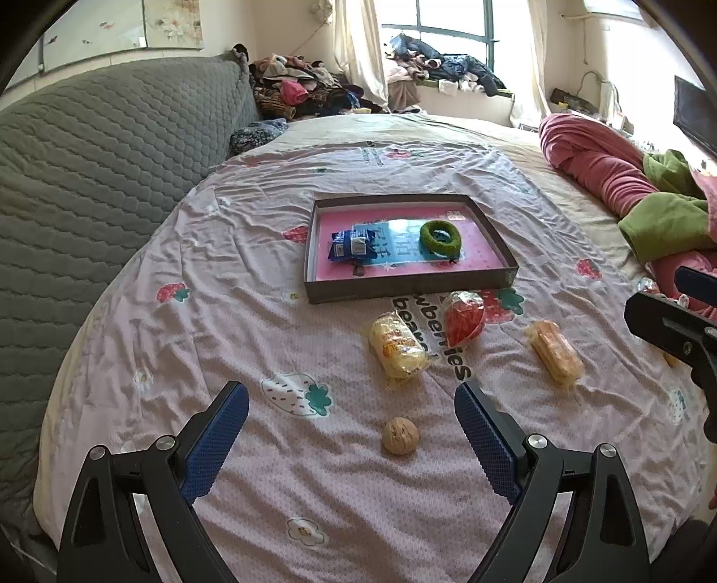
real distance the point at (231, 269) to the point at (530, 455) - 0.452 metres
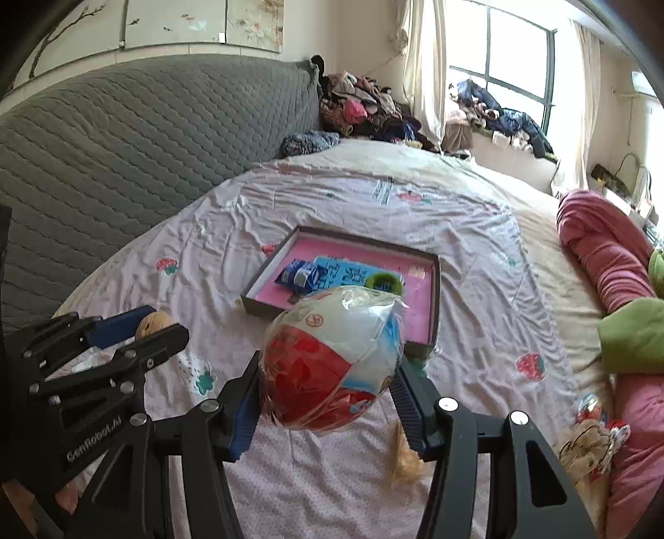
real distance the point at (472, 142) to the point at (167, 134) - 2.644 metres
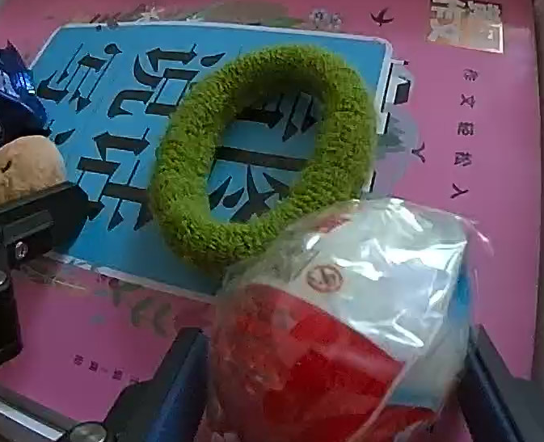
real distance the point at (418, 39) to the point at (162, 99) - 0.103 metres
